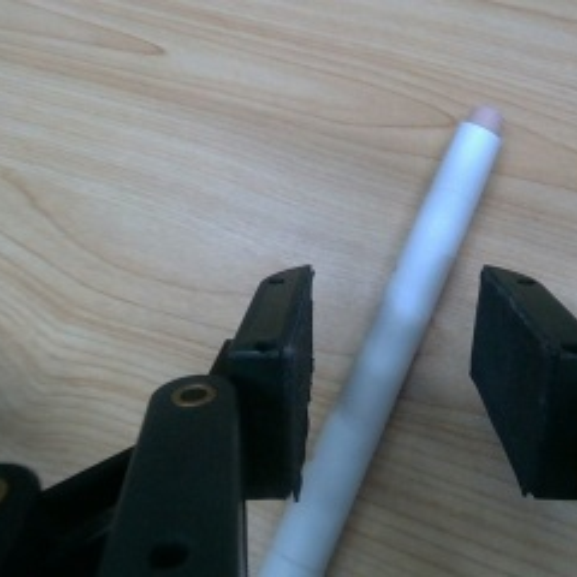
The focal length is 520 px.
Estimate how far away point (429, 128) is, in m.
0.151
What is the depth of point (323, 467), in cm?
11.0
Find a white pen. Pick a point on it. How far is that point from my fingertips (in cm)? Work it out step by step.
Where the fingertips would meet: at (384, 318), depth ≈ 11.2 cm
White pen: at (376, 385), depth ≈ 11.6 cm
Ahead = object depth - fingertip depth = 11.6 - 11.2 = 0.4 cm
Right of the fingertips ≈ -0.1 cm
Down from the fingertips ≈ 1.5 cm
Total distance = √(ahead² + right² + down²) = √(0.4² + (-0.1)² + 1.5²) = 1.6 cm
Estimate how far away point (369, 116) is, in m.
0.155
